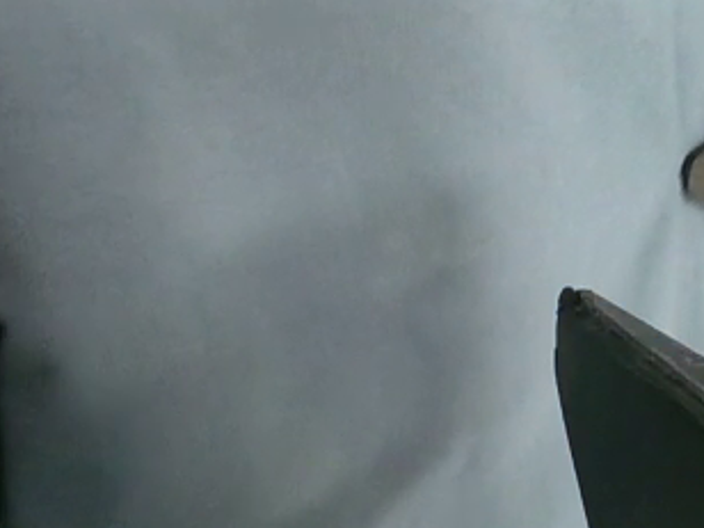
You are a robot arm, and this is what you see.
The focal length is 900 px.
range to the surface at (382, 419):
176 mm
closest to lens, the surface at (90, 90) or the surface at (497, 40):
the surface at (90, 90)
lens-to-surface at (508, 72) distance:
193 mm
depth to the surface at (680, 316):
244 mm
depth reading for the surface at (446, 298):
185 mm
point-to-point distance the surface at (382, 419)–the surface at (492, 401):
29 mm
